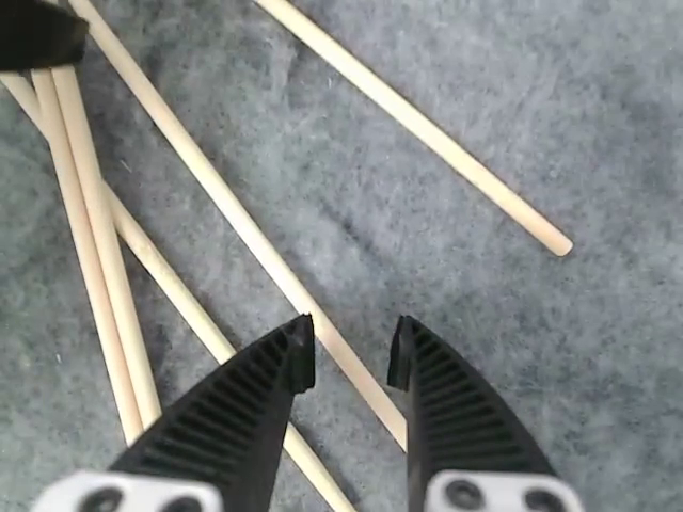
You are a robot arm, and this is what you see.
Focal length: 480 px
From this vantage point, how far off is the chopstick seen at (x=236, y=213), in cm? Roughly 14.1 cm
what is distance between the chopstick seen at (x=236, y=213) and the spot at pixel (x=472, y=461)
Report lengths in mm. Roughly 93 mm
